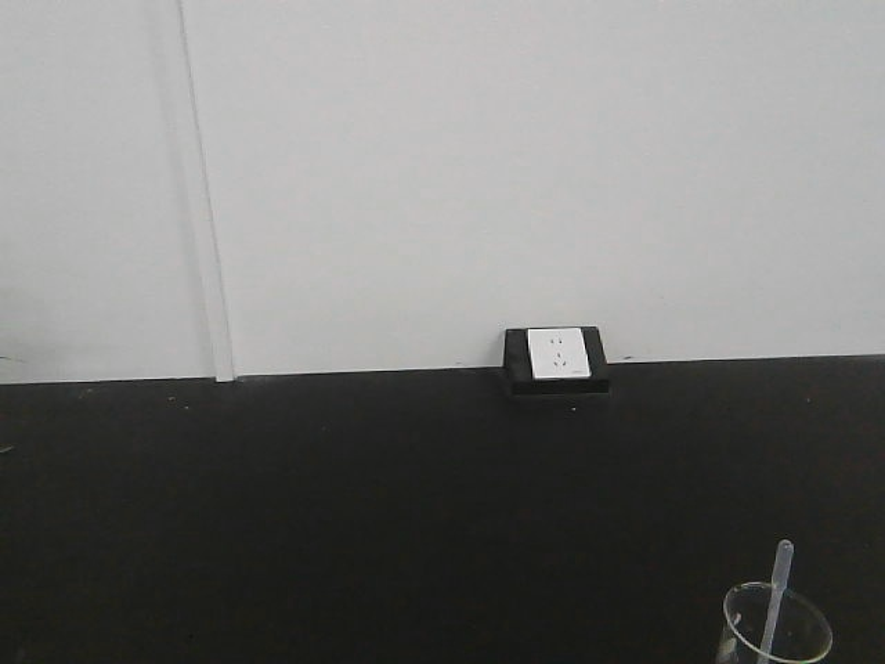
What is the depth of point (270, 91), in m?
0.898
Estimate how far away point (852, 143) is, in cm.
97.1
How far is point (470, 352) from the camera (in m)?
1.081
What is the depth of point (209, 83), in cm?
89.1
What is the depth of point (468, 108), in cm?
92.1
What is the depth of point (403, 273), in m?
1.014
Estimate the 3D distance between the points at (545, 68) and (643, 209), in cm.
25.0
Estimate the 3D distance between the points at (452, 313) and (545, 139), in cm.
29.0
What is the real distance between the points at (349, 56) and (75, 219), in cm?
44.3
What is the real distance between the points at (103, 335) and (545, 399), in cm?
67.2
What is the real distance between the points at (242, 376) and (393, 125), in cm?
44.7
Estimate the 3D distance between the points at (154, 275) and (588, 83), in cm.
67.4
